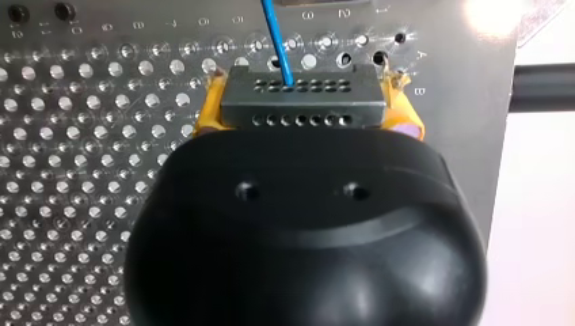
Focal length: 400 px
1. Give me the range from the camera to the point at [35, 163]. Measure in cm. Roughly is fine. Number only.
29
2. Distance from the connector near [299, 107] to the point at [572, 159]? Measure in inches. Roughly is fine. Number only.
9
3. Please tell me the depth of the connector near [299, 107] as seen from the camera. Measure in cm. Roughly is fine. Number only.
12
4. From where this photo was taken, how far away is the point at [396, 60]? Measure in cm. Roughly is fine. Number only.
23
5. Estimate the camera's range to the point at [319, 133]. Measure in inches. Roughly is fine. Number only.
4
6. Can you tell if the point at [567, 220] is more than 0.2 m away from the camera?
Yes
